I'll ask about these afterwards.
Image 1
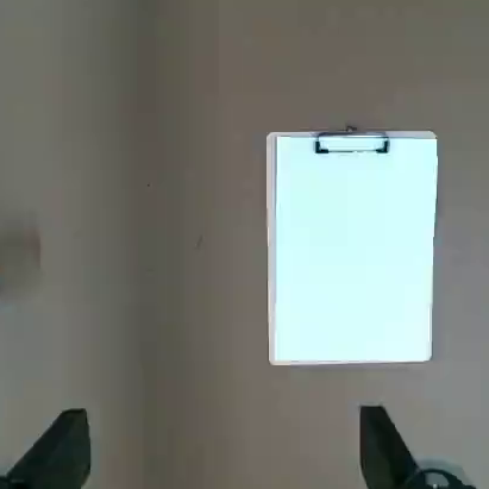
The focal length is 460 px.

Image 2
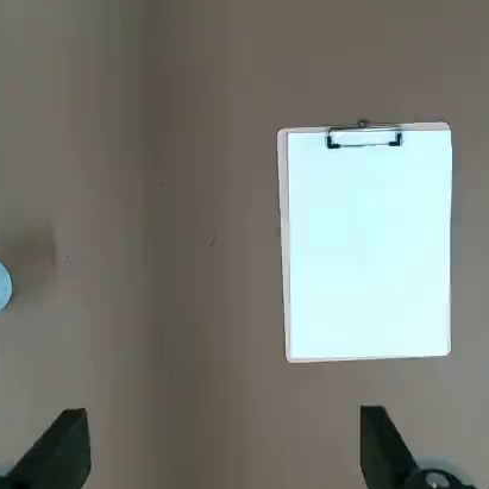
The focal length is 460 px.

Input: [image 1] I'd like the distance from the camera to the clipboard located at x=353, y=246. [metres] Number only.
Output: 0.610
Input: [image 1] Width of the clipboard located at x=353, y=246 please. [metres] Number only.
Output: 0.221
